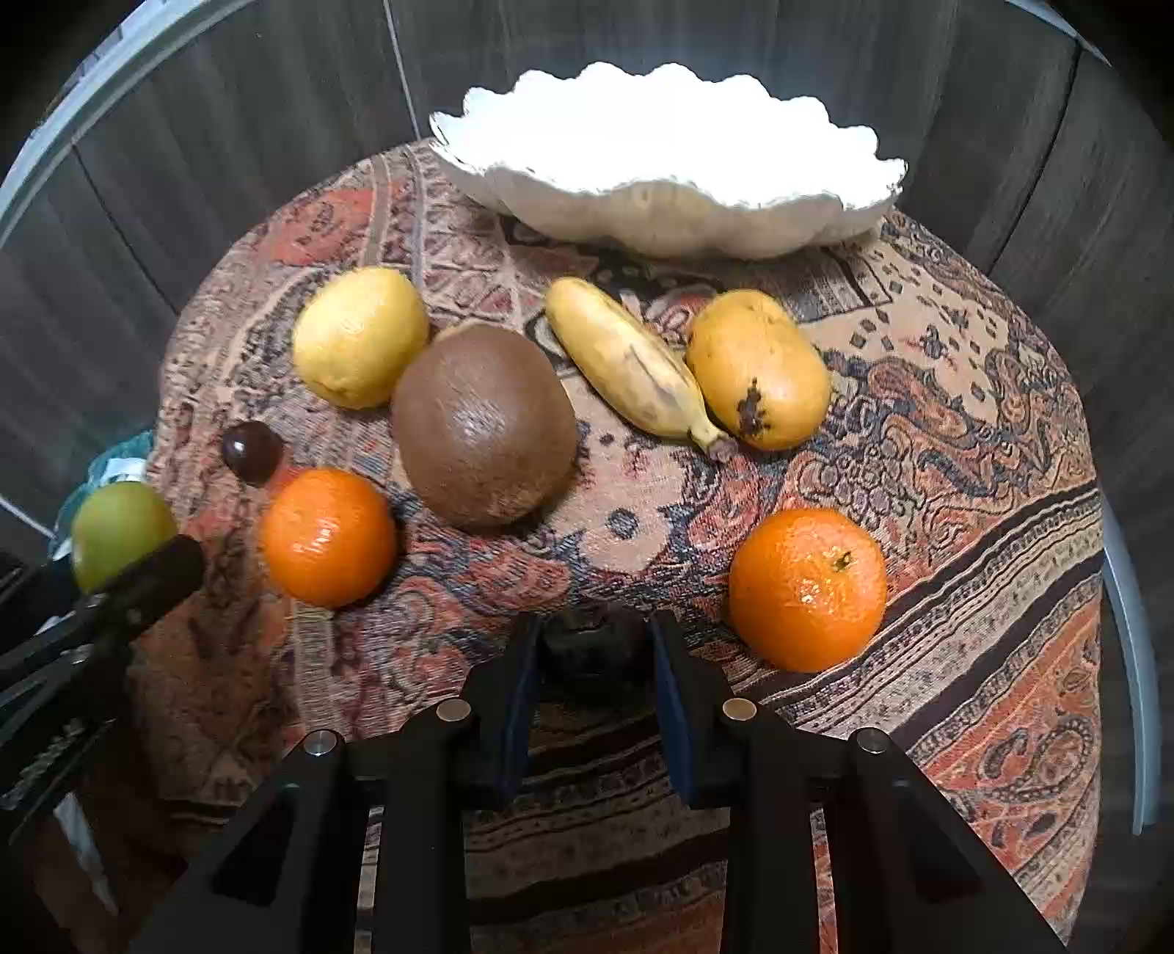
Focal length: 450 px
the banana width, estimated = 30 millimeters
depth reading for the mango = 132 millimeters
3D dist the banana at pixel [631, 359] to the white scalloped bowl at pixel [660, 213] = 64 millimeters
